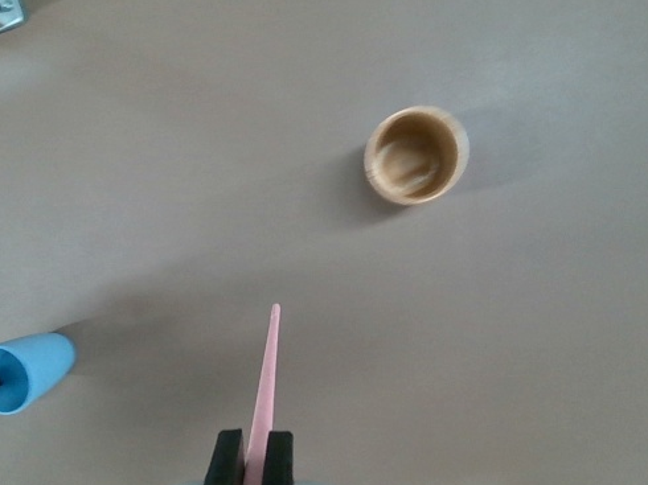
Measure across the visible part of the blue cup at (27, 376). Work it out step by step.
True size ≈ 7.2 cm
Endpoints: (16, 338), (35, 400)
Apparent size = √((35 - 16)² + (400 - 338)²) = 65 px
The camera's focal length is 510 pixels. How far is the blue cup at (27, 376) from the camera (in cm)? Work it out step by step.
Distance = focal length · true size / apparent size = 510 · 7.2 / 65 = 56.5 cm
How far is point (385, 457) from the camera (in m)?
0.612
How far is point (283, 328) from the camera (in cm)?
61.0
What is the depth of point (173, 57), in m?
0.585
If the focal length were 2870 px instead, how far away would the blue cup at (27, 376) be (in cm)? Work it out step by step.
Distance = focal length · true size / apparent size = 2870 · 7.2 / 65 = 317.9 cm
